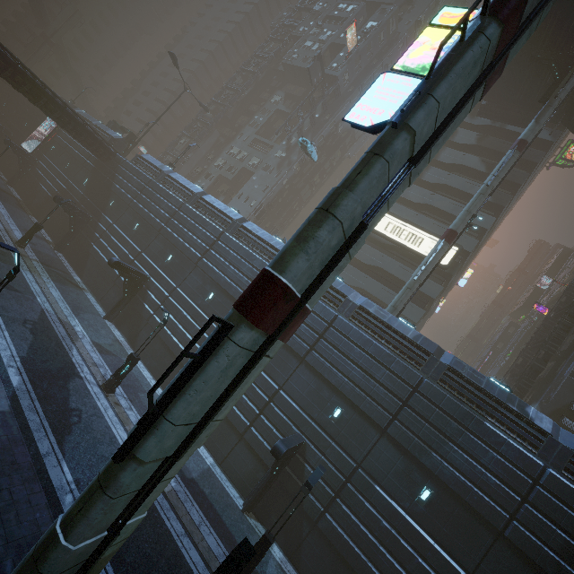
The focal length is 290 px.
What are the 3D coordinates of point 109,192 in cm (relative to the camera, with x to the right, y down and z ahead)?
(-1926, -1029, 3120)

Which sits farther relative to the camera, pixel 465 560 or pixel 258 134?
pixel 258 134

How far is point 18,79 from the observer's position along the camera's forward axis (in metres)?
24.6

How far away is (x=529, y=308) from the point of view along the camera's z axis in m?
44.0

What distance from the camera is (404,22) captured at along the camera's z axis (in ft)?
152

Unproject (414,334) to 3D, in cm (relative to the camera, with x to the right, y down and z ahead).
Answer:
(776, 291, 1742)

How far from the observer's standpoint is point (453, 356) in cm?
1656

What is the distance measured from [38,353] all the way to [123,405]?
5109 mm

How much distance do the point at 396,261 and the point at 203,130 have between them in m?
39.5

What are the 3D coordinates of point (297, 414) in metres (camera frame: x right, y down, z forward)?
(0.62, 7.63, 17.12)

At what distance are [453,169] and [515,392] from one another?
950 inches

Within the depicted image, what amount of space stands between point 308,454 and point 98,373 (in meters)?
13.2

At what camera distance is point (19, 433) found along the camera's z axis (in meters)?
10.8

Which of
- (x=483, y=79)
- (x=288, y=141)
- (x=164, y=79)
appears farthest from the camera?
(x=164, y=79)

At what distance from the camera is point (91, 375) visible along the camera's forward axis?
54.4 feet

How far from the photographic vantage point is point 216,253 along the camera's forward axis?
23625mm

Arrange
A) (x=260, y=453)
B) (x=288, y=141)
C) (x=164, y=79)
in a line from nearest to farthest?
1. (x=260, y=453)
2. (x=288, y=141)
3. (x=164, y=79)

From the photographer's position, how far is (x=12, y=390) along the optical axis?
12094 millimetres

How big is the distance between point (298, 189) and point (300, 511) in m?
44.1

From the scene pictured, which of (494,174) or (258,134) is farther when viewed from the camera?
(258,134)

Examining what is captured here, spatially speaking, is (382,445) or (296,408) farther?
(296,408)

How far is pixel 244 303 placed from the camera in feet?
19.8

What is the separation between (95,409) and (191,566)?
8300 mm
